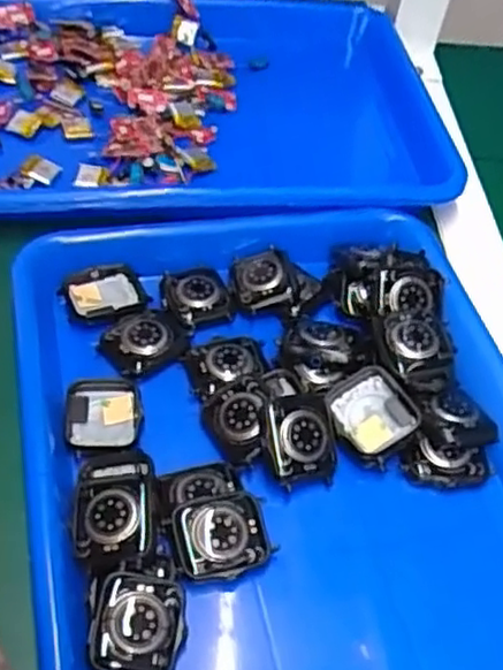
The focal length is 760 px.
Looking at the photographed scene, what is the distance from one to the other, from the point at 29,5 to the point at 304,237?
0.314 m

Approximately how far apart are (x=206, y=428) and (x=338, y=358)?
3.24 inches

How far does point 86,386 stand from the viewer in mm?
390

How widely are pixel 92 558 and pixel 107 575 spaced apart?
10mm

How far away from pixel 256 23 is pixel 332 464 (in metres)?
0.410

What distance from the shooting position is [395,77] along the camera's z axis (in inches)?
26.06

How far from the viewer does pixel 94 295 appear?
0.440 metres

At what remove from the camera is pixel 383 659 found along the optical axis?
0.323 m

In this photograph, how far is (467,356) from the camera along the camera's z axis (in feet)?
1.370

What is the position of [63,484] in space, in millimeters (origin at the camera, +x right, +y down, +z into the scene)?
(-90, 72, 356)

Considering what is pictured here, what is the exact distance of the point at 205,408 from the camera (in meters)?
0.390

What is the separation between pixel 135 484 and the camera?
1.112 feet

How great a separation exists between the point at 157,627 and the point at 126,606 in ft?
0.052

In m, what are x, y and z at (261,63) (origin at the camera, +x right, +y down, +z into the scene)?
(0.007, -0.206, 0.609)

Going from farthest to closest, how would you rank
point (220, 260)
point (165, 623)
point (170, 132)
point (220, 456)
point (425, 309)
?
point (170, 132) → point (220, 260) → point (425, 309) → point (220, 456) → point (165, 623)

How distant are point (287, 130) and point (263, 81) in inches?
1.73

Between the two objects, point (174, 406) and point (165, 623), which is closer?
point (165, 623)

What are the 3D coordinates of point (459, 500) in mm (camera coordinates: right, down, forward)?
(103, 82, 373)

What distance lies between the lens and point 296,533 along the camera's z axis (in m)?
0.358

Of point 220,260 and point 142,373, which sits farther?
point 220,260

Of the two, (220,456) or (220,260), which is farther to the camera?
(220,260)

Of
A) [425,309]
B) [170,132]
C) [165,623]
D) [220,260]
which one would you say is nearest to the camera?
[165,623]

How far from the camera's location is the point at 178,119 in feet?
1.820
